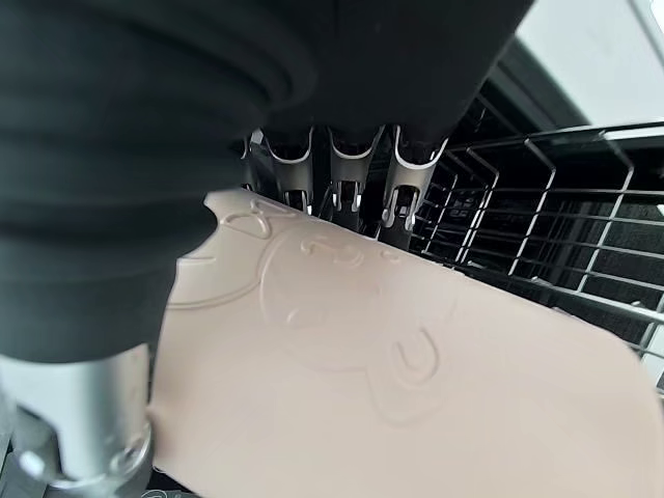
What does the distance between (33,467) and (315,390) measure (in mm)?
60

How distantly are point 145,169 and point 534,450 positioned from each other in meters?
0.109

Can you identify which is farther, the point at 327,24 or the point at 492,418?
the point at 492,418

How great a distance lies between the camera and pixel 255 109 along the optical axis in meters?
0.062

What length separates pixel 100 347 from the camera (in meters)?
0.059

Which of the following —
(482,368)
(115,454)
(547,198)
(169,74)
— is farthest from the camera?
(547,198)

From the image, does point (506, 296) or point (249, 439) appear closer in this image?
point (249, 439)

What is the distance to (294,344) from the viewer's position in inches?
3.57

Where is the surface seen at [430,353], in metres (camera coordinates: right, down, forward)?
(0.032, 0.024, 0.093)

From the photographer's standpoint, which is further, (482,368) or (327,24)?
(482,368)

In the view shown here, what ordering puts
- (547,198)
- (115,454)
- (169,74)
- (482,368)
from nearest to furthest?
1. (169,74)
2. (115,454)
3. (482,368)
4. (547,198)

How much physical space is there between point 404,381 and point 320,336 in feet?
0.084

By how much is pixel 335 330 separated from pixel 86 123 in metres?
0.072

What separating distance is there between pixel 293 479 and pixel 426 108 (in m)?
0.095

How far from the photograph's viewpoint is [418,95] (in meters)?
0.074

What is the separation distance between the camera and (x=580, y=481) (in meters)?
0.083

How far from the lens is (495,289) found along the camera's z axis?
10.9 centimetres

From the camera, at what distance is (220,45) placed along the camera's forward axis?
49 millimetres

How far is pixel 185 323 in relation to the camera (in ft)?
0.306

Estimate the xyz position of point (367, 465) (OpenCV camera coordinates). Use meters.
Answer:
(0.013, 0.049, 0.082)

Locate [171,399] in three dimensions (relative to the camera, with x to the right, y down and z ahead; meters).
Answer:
(-0.037, 0.035, 0.085)

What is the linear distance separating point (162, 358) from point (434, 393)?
2.90 inches

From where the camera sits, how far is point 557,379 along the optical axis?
3.69 inches
